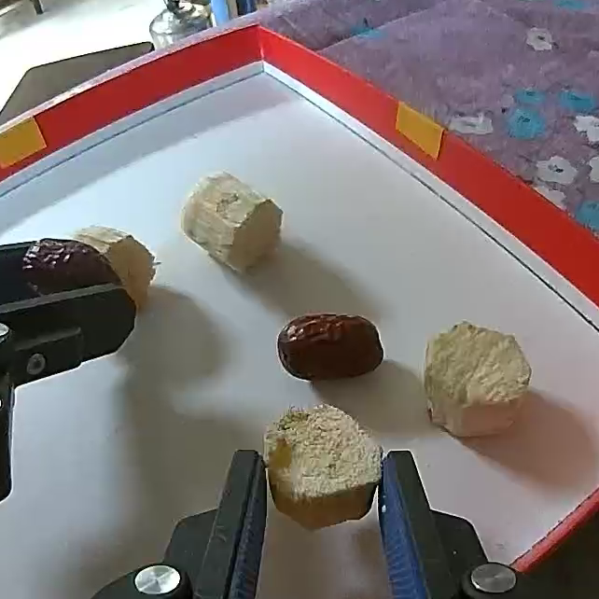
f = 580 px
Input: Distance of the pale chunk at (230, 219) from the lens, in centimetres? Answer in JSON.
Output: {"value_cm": 17.4}
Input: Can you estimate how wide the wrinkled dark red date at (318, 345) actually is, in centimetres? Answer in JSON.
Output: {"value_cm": 1.8}
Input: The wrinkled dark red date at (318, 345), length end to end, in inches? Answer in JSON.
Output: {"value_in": 1.1}
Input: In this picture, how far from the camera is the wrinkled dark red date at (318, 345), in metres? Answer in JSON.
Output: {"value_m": 0.153}
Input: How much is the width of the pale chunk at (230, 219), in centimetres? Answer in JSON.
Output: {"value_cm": 3.3}
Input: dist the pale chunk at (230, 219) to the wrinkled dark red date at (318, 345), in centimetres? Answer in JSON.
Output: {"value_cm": 5.1}
